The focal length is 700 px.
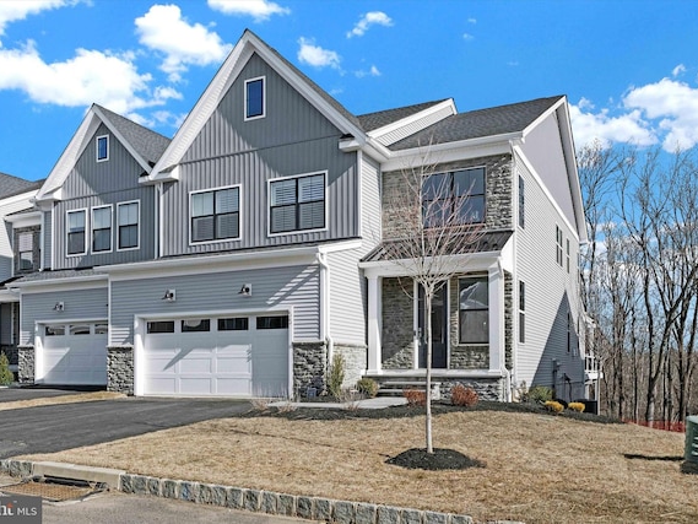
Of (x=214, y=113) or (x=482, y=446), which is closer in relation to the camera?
(x=482, y=446)

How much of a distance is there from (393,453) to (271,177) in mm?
11805

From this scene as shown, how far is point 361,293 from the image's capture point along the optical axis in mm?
18937

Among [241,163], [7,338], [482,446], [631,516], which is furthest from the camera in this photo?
[7,338]

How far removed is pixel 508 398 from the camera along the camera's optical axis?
17.2 m

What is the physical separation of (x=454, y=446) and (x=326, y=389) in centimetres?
638

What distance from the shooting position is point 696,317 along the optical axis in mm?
32829

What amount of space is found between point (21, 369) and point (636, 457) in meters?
20.0

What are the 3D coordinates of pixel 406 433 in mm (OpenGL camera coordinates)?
(951, -2831, -11609)

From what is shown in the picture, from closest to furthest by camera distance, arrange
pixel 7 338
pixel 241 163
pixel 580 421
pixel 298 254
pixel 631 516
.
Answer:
1. pixel 631 516
2. pixel 580 421
3. pixel 298 254
4. pixel 241 163
5. pixel 7 338

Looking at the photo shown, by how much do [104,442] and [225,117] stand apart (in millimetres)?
12362

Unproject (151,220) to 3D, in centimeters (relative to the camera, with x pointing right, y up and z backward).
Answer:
(-645, 136, -2302)

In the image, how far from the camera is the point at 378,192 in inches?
796

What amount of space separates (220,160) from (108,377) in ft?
23.6

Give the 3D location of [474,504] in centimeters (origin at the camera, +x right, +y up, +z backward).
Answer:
(131, -254, -736)

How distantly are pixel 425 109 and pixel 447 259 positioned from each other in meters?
11.4

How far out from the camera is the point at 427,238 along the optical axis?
12.0 metres

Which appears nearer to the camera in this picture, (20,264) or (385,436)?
(385,436)

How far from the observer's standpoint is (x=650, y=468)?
31.7 feet

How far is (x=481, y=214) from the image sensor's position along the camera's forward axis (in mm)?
18981

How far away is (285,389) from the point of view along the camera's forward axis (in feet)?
57.8

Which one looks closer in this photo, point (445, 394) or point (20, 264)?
point (445, 394)

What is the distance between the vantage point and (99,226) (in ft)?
79.7
